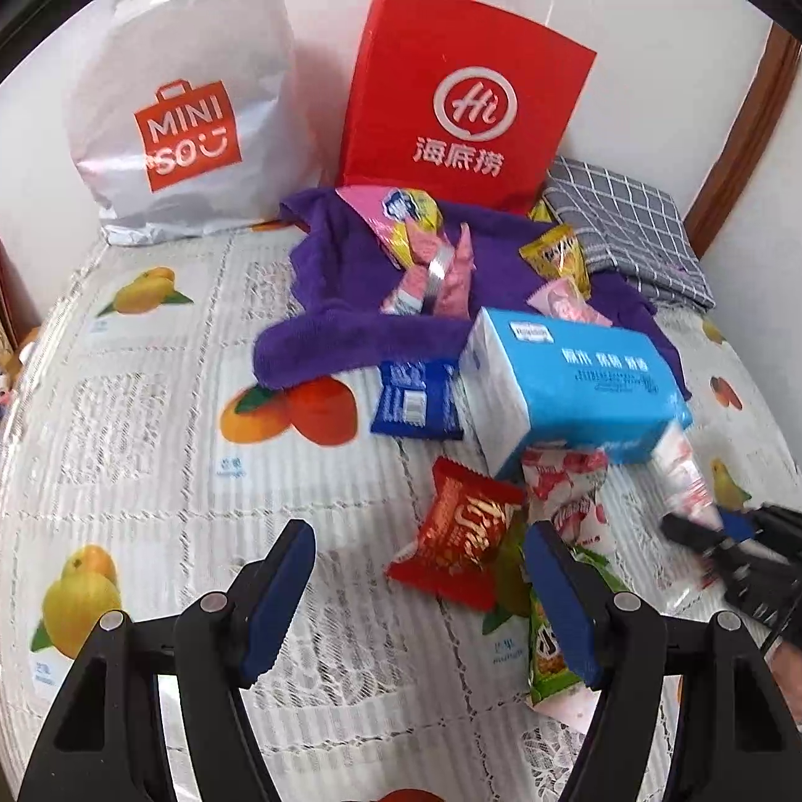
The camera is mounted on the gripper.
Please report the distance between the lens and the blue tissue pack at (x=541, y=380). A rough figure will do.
19 cm.
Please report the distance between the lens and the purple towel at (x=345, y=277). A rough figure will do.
29 cm.
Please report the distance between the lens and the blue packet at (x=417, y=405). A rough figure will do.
22 cm.
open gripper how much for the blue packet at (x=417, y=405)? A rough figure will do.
4 cm.
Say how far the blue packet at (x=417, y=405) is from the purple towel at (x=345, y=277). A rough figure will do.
14 cm.
